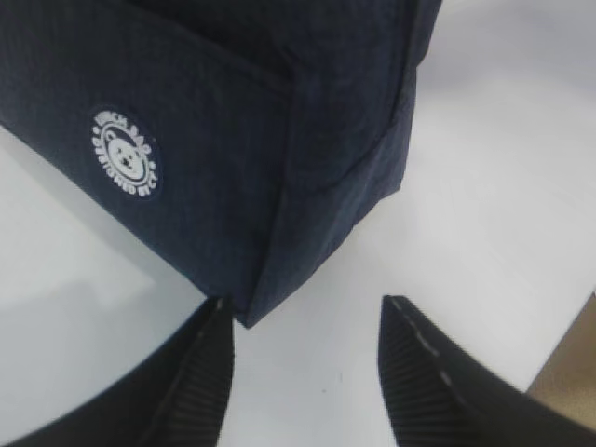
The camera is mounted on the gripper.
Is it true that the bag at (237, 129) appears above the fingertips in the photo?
yes
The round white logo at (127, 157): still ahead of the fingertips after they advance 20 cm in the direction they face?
no
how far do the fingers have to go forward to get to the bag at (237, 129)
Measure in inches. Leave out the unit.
1.3
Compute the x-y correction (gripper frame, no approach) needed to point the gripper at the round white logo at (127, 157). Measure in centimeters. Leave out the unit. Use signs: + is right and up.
(-6.8, 2.8)
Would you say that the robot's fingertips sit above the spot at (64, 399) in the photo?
yes
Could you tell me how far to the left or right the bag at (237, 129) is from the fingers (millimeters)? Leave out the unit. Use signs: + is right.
-20
